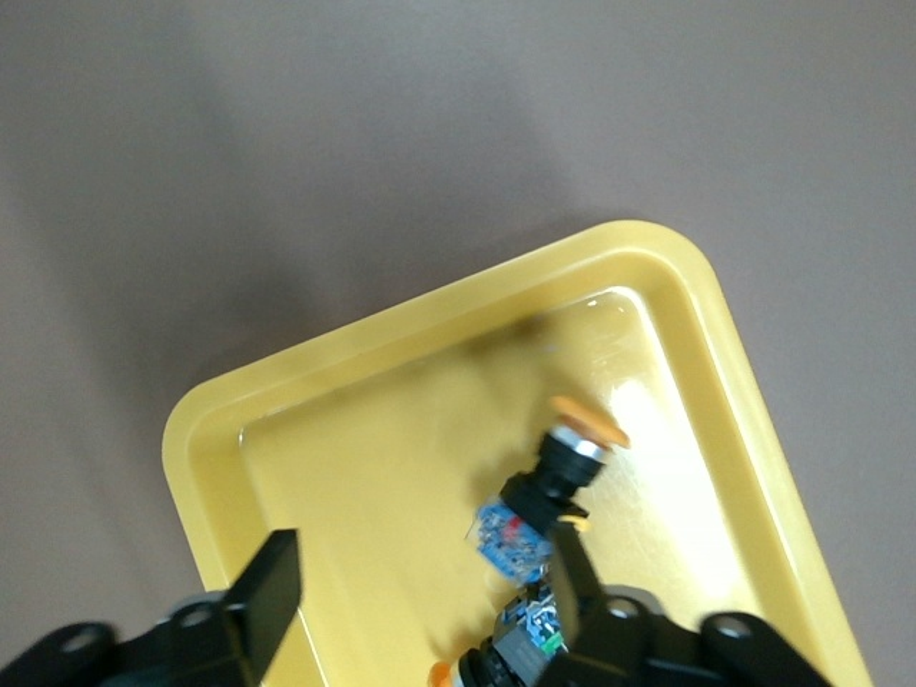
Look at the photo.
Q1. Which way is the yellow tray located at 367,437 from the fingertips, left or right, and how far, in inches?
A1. Left: 1.4 in.

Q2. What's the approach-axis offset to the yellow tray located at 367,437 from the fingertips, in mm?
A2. Approx. 111 mm.

